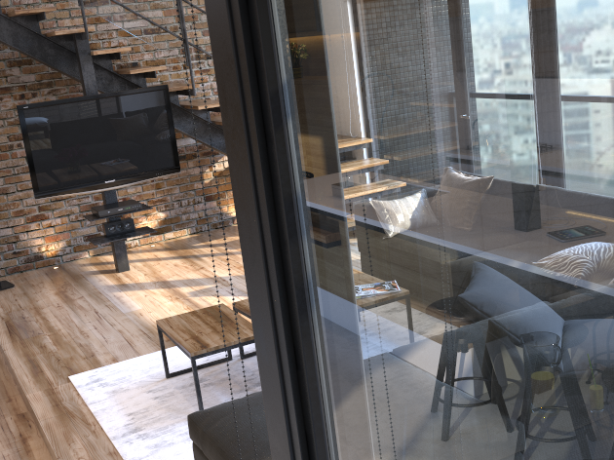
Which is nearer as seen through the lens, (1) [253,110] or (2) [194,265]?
(1) [253,110]

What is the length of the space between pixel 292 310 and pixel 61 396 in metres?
3.87

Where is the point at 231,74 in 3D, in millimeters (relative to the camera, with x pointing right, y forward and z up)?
(-118, 1364, 244)

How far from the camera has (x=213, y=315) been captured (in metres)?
4.86

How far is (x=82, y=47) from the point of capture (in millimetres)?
7029

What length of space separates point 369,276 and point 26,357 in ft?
16.1

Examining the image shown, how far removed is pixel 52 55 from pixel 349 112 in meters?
6.63

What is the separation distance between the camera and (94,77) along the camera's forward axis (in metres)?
7.11

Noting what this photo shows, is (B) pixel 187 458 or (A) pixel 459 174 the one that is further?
(B) pixel 187 458

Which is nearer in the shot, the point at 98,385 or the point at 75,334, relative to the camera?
the point at 98,385

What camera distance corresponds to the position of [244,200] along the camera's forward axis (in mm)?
1433

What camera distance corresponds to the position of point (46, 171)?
6.93m

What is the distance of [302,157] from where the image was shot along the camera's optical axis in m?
1.29

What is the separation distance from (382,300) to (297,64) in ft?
1.18

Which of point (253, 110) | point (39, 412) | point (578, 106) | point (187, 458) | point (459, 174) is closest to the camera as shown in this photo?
point (578, 106)

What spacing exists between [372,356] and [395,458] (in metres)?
0.15

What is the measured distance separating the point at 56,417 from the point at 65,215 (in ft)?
11.8

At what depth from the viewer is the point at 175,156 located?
736cm

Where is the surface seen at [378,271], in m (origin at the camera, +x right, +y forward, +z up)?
(0.10, 1.15, -0.06)

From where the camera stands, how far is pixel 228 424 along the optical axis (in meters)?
3.45

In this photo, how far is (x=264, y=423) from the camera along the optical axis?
11.1ft

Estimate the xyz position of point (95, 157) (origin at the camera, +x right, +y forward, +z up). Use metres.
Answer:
(-1.71, 7.07, 0.59)

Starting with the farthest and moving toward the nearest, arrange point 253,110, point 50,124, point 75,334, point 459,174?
point 50,124
point 75,334
point 253,110
point 459,174
